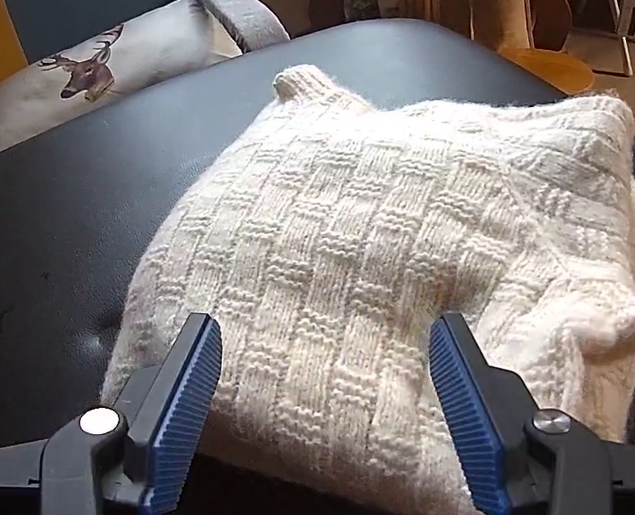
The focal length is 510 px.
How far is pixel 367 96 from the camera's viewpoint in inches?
17.99

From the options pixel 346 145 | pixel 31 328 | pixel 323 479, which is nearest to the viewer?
pixel 323 479

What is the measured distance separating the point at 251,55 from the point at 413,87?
0.218 metres

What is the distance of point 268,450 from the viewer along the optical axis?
178 millimetres

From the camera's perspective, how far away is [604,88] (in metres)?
1.240

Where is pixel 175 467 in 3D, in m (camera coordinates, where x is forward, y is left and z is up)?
(0.083, 0.025, -0.038)

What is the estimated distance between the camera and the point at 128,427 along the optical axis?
8.1 cm

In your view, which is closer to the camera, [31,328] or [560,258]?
[560,258]

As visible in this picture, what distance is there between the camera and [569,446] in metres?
0.071

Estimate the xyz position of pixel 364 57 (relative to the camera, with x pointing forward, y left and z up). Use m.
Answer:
(0.512, -0.051, 0.215)

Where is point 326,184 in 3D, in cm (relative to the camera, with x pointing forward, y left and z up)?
(22.9, -0.4, 3.3)

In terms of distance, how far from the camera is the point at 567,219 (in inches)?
7.64

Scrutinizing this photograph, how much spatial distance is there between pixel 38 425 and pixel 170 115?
1.125 ft

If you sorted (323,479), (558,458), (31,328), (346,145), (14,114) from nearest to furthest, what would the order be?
(558,458)
(323,479)
(346,145)
(31,328)
(14,114)

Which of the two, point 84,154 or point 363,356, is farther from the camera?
point 84,154

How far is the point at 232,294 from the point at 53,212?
0.306 m

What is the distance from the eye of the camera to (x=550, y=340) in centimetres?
15.1

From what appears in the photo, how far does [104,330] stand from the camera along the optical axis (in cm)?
31.7

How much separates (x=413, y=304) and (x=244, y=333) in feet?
0.216

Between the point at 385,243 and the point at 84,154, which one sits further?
the point at 84,154

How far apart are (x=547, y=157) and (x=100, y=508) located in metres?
0.217

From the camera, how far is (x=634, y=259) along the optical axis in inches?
7.31
